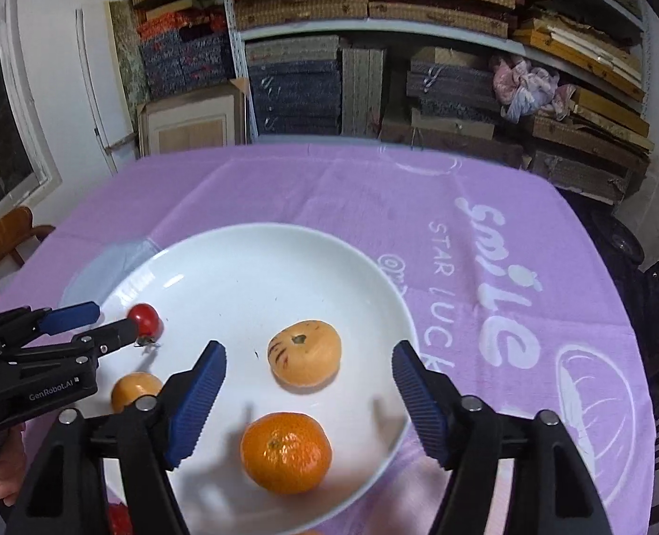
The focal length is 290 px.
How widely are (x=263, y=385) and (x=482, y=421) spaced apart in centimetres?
15.5

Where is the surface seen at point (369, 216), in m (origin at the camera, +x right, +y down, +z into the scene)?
(0.048, -0.061, 0.337)

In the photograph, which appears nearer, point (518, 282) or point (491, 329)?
point (491, 329)

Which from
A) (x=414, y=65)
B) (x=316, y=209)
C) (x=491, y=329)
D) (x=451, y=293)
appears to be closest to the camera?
(x=491, y=329)

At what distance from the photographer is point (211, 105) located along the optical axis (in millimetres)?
1039

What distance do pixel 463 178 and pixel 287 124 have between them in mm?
993

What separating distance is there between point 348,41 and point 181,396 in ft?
4.261

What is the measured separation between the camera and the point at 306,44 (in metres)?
0.904

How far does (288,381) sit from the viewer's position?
0.167 metres

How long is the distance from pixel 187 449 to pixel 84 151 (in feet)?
5.010

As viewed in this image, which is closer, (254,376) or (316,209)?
(254,376)

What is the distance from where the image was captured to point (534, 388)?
0.569 feet

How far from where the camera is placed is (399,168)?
43.1cm

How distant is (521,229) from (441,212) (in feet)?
0.379

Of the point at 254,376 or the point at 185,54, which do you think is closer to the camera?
the point at 254,376

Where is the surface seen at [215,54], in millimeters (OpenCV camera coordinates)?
(-502, -991, 991)

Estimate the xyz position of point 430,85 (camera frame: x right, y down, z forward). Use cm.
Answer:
(39.9, -69.7, 90.4)

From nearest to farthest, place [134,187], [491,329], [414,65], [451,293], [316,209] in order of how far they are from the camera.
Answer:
[491,329] < [451,293] < [316,209] < [134,187] < [414,65]

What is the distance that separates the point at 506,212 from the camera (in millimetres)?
343

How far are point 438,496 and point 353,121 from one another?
4.103 ft

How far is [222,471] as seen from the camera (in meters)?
0.138

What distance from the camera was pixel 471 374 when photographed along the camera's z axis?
19.0 centimetres

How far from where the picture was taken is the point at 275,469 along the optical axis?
0.114 meters
